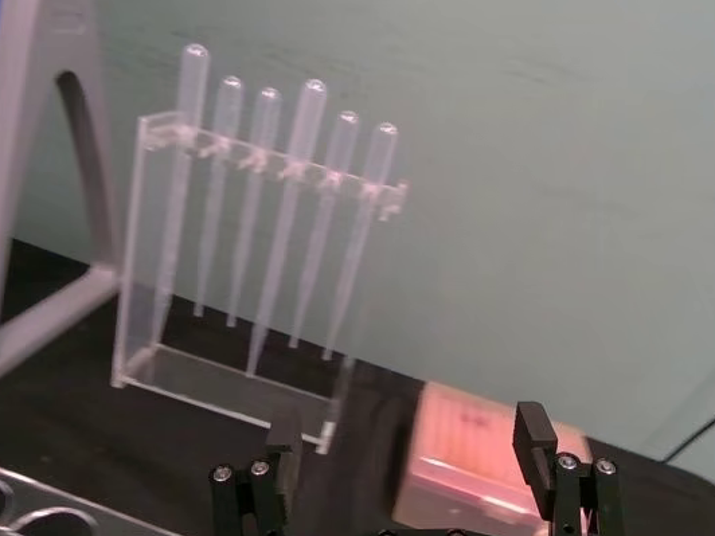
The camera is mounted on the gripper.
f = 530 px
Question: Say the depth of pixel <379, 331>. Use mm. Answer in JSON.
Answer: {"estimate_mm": 819}

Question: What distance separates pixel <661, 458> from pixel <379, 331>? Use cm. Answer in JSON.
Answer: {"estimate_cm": 47.3}

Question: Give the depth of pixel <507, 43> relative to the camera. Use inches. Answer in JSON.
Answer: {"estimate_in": 24.1}

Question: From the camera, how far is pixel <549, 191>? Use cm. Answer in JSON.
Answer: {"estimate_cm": 67.7}

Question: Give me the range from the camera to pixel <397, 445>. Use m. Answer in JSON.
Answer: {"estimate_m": 0.387}

